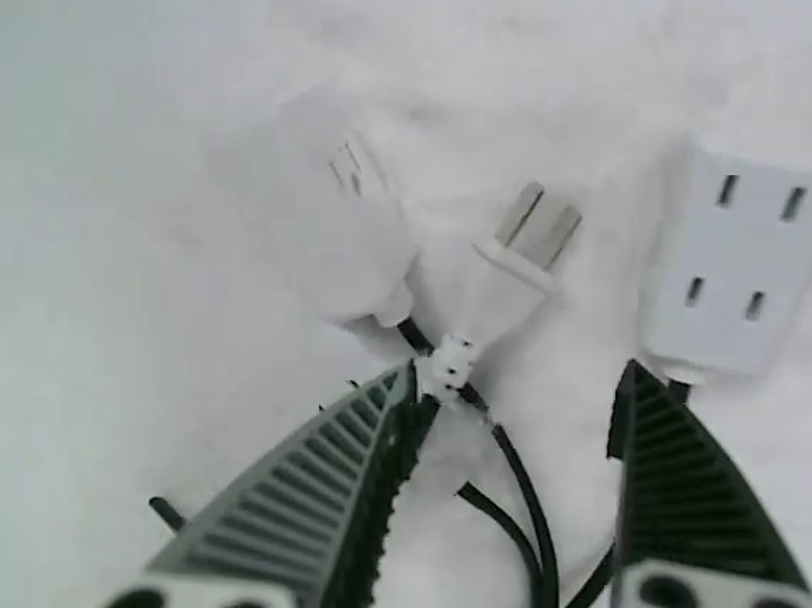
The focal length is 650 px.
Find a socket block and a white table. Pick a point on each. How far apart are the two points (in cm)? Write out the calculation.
Socket block: pixel (734, 266), depth ≈ 13.1 cm
White table: pixel (171, 67), depth ≈ 15.3 cm
Difference across the image ≈ 13.1 cm
Depth difference = 15.3 - 13.1 = 2.2 cm
Straight-line distance = √(difference across the image² + depth difference²) = √(13.1² + 2.2²) = 13.3 cm
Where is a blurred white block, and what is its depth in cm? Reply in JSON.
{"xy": [328, 215], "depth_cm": 15.6}
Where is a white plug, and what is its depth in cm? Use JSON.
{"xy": [513, 258], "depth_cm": 15.1}
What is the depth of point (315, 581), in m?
0.081
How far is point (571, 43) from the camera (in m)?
0.135
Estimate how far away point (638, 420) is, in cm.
11.0
